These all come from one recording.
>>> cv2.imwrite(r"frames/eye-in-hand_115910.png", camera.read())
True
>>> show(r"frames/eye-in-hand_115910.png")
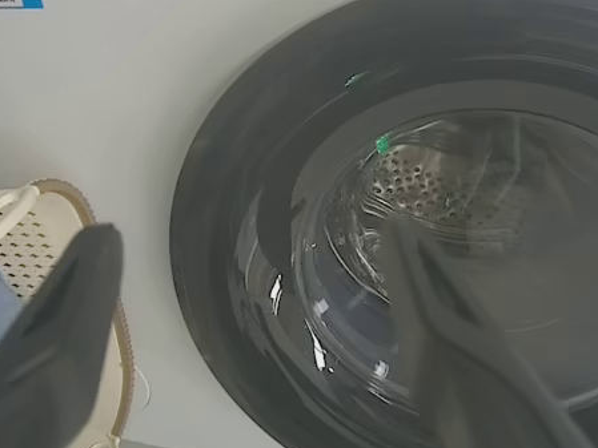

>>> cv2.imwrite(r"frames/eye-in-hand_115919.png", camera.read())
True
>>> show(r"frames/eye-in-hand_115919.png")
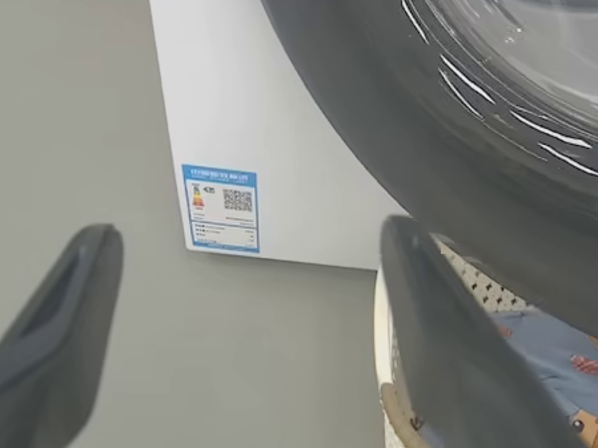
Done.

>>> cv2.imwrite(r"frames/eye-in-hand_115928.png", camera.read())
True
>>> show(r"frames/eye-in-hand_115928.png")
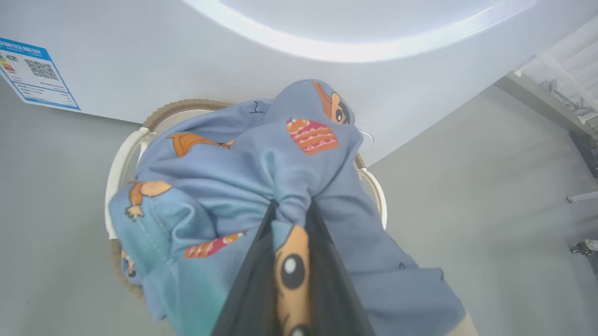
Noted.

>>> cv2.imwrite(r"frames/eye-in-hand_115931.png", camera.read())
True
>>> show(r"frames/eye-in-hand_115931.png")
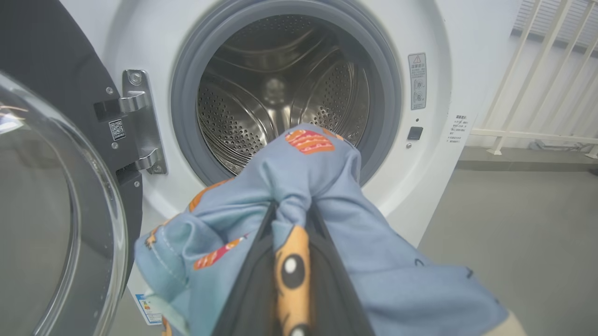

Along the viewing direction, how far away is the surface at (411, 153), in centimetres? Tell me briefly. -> Roughly 38.4cm from the viewpoint.
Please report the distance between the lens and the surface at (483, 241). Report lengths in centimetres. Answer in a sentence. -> I'd estimate 80.8cm.
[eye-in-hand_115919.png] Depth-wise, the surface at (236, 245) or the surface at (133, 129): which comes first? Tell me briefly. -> The surface at (236, 245).
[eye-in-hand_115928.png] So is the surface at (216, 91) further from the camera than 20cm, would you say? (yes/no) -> yes
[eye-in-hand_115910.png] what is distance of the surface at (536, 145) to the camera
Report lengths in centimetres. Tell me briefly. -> 48.7cm, roughly.
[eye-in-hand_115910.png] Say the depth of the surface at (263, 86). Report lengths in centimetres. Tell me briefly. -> About 42.2cm from the camera.
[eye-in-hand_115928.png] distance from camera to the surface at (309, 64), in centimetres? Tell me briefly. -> Depth: 25.2cm.
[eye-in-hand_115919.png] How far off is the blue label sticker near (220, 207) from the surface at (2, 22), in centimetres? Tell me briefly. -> Somewhere around 57.9cm.
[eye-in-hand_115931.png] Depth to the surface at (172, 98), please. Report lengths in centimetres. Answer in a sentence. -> It's 27.6cm away.
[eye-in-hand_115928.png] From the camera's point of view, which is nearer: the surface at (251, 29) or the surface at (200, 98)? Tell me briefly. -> The surface at (251, 29).
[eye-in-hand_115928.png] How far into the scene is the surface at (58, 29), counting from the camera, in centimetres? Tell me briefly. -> About 18.7cm.
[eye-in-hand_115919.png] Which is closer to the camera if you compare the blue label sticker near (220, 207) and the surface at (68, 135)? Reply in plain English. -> The blue label sticker near (220, 207), by the look of it.
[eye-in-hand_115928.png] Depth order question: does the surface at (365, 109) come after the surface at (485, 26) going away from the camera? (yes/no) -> yes
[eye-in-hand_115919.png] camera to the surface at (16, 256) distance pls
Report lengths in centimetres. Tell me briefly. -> 65.5cm.
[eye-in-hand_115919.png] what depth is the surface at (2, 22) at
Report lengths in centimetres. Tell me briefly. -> Around 93.2cm.
